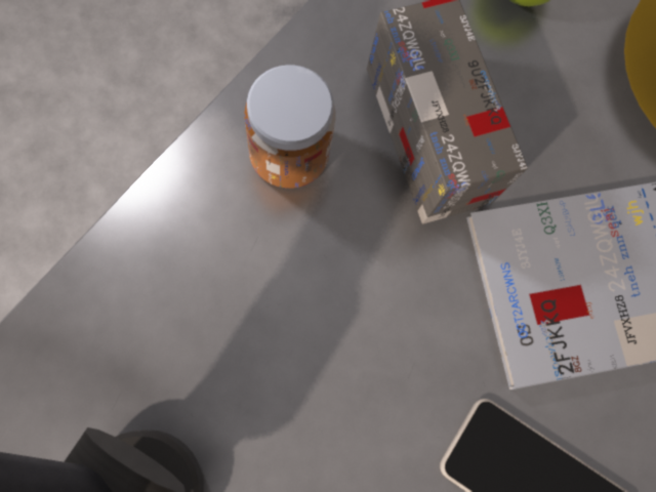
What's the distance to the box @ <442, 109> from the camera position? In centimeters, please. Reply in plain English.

The estimated depth of the box @ <442, 109> from the camera is 50.8 cm.

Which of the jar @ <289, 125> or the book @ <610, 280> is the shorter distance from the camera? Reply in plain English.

When the jar @ <289, 125> and the book @ <610, 280> are compared by distance to the camera, the closer is the jar.

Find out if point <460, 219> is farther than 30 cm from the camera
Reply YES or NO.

YES

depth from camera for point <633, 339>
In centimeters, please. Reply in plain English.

From the look of it, point <633, 339> is 55.2 cm from the camera.

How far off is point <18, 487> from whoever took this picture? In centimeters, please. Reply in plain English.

Point <18, 487> appears at a camera distance of 27.3 cm.

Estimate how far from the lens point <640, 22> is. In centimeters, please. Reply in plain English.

In this image, the depth of point <640, 22> is roughly 62.5 cm.

